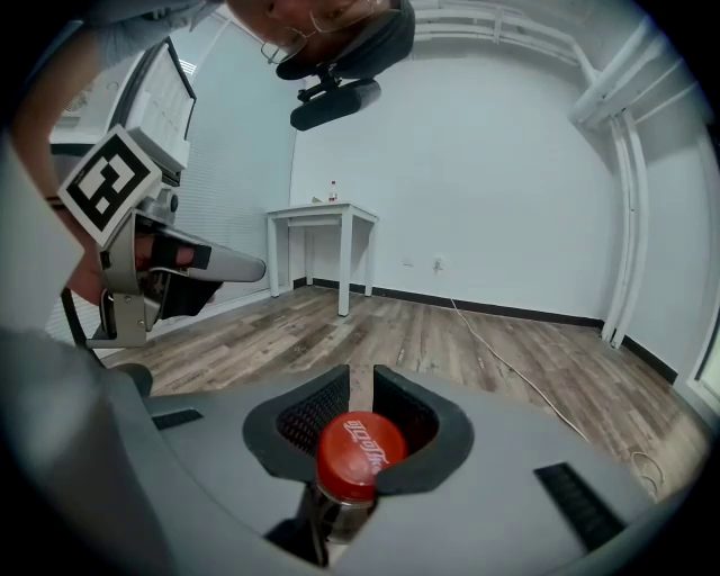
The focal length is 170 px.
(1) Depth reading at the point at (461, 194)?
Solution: About 1.18 m.
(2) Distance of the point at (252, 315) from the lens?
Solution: About 1.03 m.
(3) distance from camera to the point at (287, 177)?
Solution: About 1.44 m.
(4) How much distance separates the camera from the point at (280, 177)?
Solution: About 1.37 m.
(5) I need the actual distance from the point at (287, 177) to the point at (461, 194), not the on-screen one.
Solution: About 1.60 m.
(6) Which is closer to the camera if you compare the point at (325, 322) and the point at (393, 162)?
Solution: The point at (325, 322).
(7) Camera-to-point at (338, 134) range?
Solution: About 1.40 m.
